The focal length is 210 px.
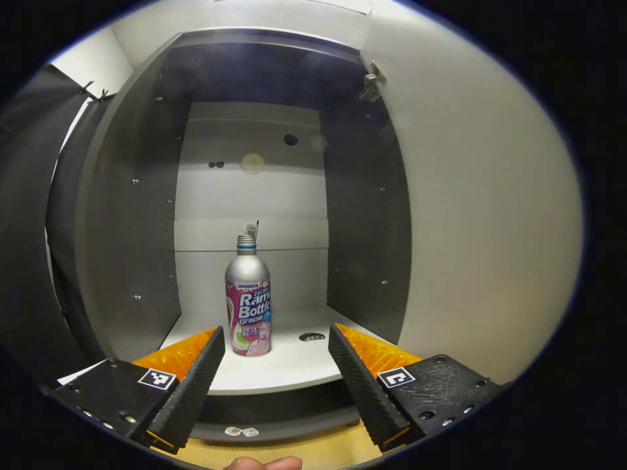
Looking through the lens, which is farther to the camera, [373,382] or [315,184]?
[315,184]

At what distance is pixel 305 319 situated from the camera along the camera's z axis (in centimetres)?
41.4

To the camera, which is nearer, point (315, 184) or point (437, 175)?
point (437, 175)

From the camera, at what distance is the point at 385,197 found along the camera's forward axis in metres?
0.319

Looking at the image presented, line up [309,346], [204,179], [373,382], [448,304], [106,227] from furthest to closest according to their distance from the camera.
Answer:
[204,179]
[309,346]
[448,304]
[106,227]
[373,382]

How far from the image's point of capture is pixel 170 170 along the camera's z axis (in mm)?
322

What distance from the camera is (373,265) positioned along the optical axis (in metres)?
0.351

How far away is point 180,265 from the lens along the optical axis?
381 mm

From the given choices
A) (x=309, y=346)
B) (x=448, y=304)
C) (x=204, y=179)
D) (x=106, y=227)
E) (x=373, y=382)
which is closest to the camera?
(x=373, y=382)

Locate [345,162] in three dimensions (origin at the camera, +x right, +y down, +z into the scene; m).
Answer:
(0.072, -0.176, 0.422)

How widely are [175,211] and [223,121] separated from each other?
0.940 ft

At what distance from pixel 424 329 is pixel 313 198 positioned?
401mm

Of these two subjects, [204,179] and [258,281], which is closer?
[258,281]

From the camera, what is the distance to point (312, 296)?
1.644ft

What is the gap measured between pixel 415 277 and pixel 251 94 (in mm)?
568

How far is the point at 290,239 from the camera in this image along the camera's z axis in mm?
481

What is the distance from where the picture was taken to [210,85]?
315 millimetres

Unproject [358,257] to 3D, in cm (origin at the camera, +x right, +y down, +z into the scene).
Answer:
(8.7, 4.9, 39.6)

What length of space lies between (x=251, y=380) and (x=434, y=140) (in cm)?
41.2

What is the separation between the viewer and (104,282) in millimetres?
114

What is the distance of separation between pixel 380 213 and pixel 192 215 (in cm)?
37.6

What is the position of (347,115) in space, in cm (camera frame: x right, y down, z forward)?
(8.5, -29.7, 39.0)

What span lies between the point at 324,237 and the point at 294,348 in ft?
1.004
